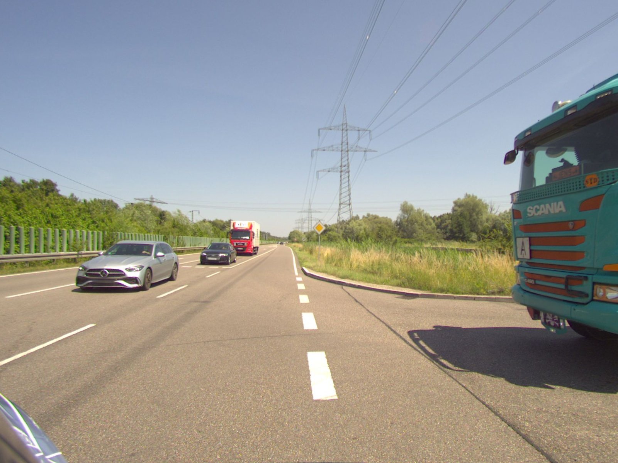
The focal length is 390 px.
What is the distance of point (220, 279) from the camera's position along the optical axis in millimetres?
16055

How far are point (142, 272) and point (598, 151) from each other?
444 inches

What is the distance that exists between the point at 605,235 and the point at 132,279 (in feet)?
36.8

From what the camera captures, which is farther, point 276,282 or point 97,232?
point 97,232

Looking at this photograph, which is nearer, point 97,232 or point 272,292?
point 272,292

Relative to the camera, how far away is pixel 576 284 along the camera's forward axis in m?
4.28

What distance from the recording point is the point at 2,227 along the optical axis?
20.3 metres

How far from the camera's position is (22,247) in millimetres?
18122

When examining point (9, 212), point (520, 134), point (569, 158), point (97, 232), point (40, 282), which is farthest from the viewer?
point (97, 232)

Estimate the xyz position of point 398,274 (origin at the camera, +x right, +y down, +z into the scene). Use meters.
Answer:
(3.30, 1.56, 13.99)

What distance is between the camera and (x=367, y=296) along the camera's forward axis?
37.1ft

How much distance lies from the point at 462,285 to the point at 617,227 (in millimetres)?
8849

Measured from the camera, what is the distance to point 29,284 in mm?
13064

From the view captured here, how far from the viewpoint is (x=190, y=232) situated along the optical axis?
58.5 m

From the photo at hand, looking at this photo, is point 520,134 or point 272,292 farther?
point 272,292

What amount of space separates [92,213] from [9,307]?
24.9 m

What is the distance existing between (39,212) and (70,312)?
67.1 ft

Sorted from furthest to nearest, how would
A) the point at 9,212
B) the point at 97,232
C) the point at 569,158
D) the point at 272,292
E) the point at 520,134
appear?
the point at 97,232 → the point at 9,212 → the point at 272,292 → the point at 520,134 → the point at 569,158

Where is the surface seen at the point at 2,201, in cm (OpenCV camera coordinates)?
(-1692, -160, 2222)

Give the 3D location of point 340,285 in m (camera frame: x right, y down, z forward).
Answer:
(1.17, 1.94, 14.21)

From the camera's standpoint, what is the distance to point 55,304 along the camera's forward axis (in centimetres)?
912

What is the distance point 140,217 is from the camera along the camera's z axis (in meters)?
41.0

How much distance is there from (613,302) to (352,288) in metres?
9.70
